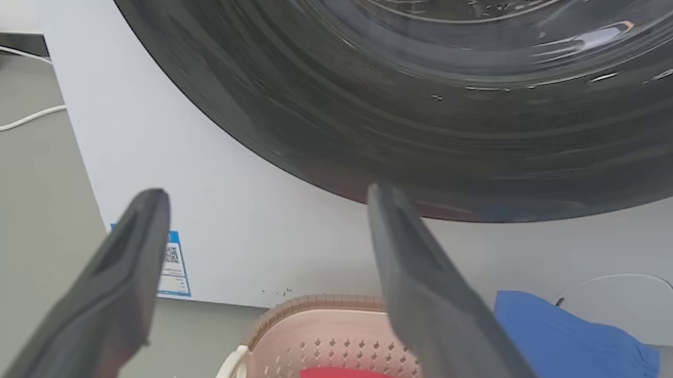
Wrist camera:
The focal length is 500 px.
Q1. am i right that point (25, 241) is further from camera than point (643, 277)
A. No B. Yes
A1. B. Yes

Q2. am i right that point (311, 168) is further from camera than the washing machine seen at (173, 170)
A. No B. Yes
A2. A. No

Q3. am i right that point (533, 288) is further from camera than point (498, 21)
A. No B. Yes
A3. B. Yes

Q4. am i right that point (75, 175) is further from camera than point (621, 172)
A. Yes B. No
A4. A. Yes

